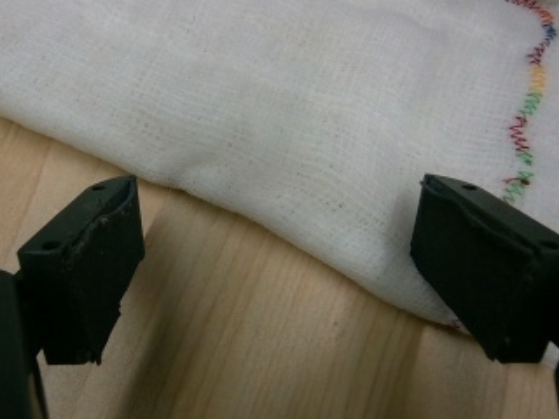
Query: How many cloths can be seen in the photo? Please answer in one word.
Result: One
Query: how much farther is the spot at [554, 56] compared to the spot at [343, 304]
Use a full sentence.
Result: The spot at [554, 56] is farther from the camera than the spot at [343, 304] by 2.9 cm.
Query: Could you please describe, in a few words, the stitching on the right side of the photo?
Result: Multicolored zigzag stitching
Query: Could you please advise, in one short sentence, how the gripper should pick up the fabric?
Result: Gently pinch a fold or an edge of the fabric and lift it slowly.
